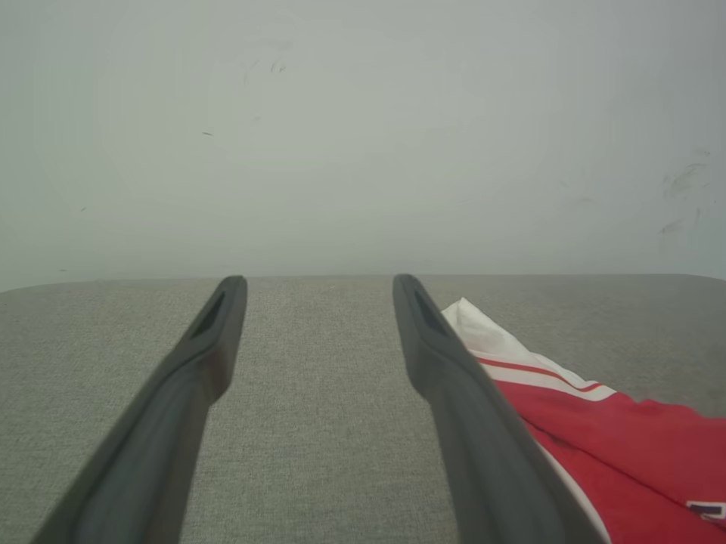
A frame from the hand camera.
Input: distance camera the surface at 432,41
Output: 52.7 cm
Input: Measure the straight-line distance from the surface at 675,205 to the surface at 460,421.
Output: 88.8 cm
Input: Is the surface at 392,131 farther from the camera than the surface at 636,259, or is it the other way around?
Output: the surface at 636,259
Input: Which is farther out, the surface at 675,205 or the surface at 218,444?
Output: the surface at 675,205
